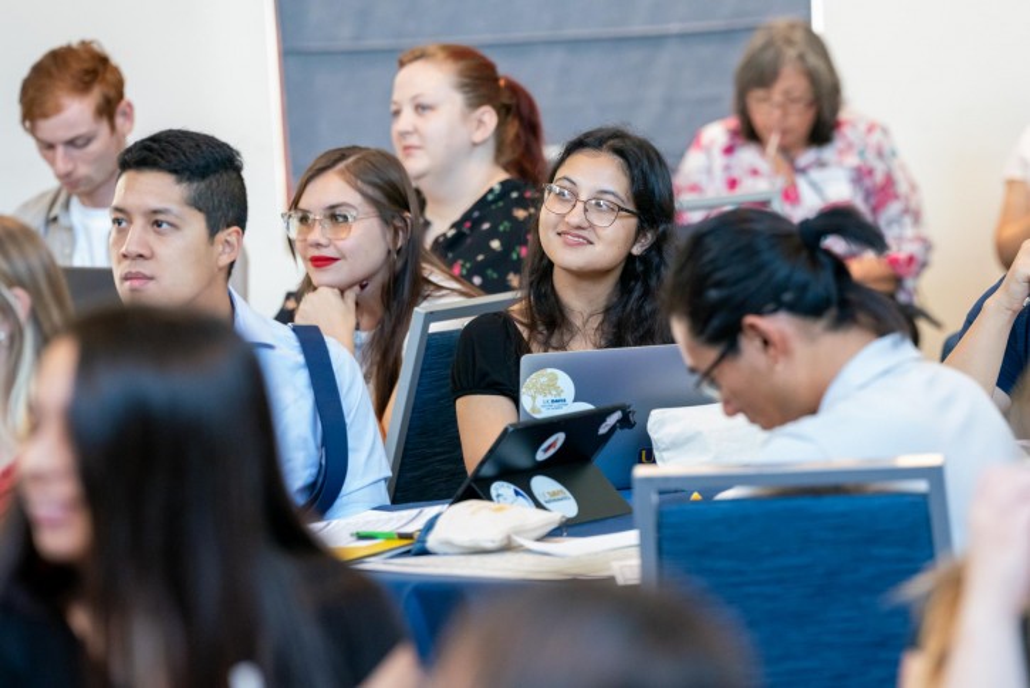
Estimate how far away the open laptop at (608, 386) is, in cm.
555.8
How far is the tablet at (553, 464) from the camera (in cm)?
502.2
